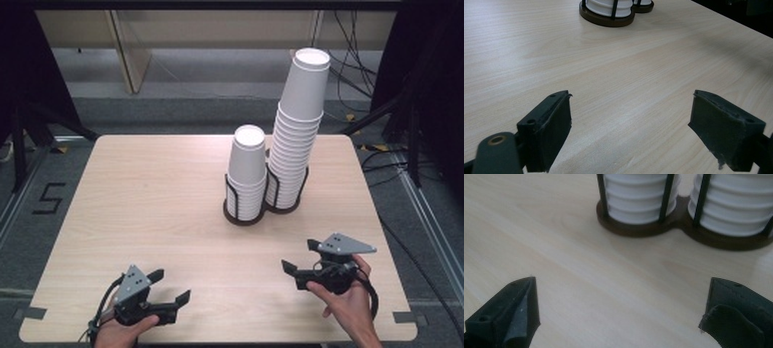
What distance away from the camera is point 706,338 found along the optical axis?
0.164 meters

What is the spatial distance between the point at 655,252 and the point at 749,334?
16.5 cm

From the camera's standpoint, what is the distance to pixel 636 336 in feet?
0.554

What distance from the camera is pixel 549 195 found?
34.9 centimetres

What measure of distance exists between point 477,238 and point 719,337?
0.306m

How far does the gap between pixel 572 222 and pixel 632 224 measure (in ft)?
0.284

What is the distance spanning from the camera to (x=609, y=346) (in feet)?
0.539

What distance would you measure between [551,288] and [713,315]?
0.520 ft

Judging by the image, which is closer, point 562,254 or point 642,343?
point 642,343

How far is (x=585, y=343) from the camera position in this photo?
0.167 m

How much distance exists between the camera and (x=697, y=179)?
222 mm

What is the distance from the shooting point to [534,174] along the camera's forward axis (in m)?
0.415

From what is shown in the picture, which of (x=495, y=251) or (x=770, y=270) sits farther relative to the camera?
(x=495, y=251)

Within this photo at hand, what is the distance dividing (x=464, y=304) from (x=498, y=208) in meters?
0.187

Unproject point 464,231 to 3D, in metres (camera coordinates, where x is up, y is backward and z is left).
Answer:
(0.042, -0.294, 0.219)

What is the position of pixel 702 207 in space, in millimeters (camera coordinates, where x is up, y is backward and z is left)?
(53, -226, -82)

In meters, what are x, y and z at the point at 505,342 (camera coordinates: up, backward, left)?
(-0.025, -0.063, 0.035)

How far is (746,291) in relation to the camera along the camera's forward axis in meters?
0.083

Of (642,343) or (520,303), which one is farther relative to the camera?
(642,343)

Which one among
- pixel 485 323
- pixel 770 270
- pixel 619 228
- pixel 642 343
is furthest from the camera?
pixel 619 228

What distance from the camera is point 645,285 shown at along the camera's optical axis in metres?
0.205

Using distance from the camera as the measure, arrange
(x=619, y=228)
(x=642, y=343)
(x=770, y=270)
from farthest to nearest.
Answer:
(x=619, y=228)
(x=770, y=270)
(x=642, y=343)

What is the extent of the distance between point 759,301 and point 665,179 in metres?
0.170
